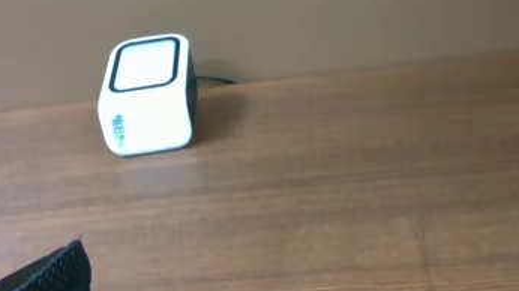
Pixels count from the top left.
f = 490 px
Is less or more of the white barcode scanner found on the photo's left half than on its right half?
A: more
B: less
A: more
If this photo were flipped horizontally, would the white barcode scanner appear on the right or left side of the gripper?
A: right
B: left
A: right
